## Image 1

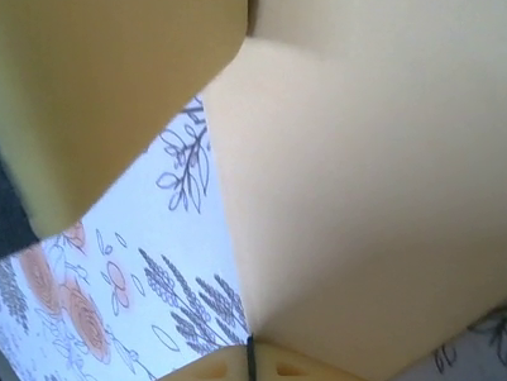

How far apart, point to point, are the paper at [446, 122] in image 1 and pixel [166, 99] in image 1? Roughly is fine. Roughly 33 millimetres
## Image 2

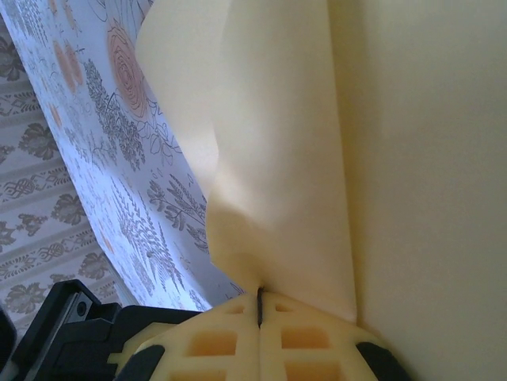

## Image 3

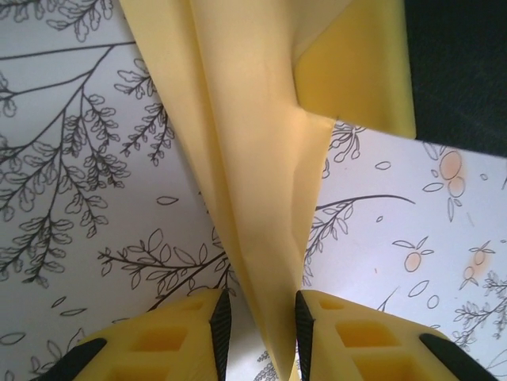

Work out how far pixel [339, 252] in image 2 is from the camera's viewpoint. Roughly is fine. Roughly 70 millimetres
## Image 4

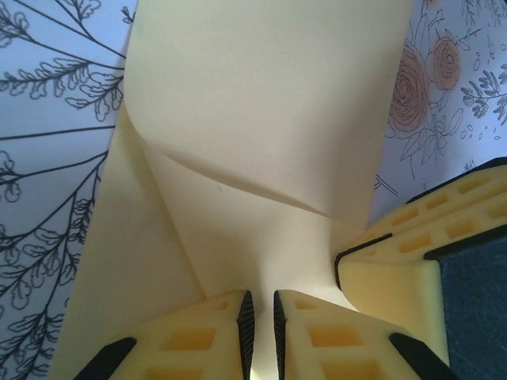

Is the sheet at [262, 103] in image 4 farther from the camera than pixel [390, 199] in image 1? Yes
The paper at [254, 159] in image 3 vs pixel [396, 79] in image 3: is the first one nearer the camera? No
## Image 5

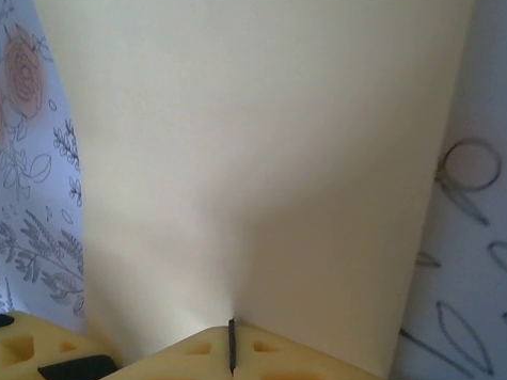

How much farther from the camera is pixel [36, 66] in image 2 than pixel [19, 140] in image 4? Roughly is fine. 314 millimetres
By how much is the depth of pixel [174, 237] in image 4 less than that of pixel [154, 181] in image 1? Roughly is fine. 21 millimetres
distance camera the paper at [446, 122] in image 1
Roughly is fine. Roughly 54 millimetres
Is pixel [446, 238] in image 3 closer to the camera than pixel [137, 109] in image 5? No
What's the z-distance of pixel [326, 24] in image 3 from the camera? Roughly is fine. Roughly 95 millimetres
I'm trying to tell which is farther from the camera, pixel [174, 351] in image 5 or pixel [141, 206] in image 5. Pixel [141, 206] in image 5
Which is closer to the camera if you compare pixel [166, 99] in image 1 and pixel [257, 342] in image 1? Pixel [166, 99] in image 1
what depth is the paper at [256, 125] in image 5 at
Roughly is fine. Roughly 76 millimetres
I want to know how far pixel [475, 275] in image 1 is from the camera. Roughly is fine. Roughly 57 millimetres
